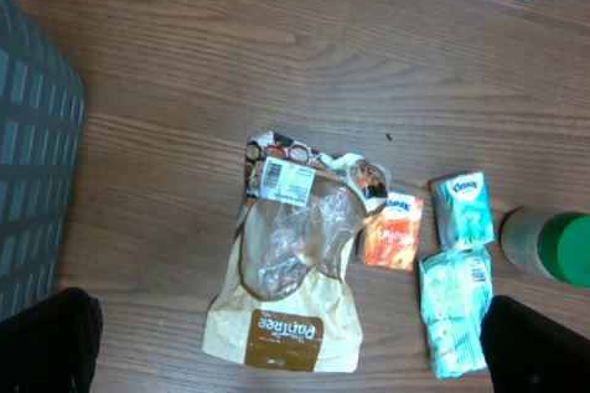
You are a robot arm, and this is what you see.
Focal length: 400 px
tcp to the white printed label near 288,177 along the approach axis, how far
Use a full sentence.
The approach-axis offset between the TCP and the white printed label near 288,177 is 0.267 metres.

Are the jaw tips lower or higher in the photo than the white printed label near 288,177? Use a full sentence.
In the photo, the jaw tips appear lower than the white printed label near 288,177.

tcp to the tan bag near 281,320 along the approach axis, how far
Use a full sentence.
The approach-axis offset between the TCP and the tan bag near 281,320 is 0.205 metres.

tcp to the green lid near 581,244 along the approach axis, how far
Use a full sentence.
The approach-axis offset between the TCP and the green lid near 581,244 is 0.219 metres.

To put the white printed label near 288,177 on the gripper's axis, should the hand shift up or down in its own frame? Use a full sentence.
To aim directly at the white printed label near 288,177, the end effector must shift, in its own frame, down.

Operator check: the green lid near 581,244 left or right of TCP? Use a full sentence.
The lateral correction needed for the green lid near 581,244 is to the right.

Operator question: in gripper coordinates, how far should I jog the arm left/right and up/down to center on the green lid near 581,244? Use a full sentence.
The sideways and vertical offset from the gripper's axis to the green lid near 581,244 is 0.260 metres to the right and 0.142 metres down.

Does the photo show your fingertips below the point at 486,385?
No.

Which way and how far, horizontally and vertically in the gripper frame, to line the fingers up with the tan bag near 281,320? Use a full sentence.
The alignment correction needed for the tan bag near 281,320 in the gripper frame is 0.006 metres to the left and 0.218 metres down.

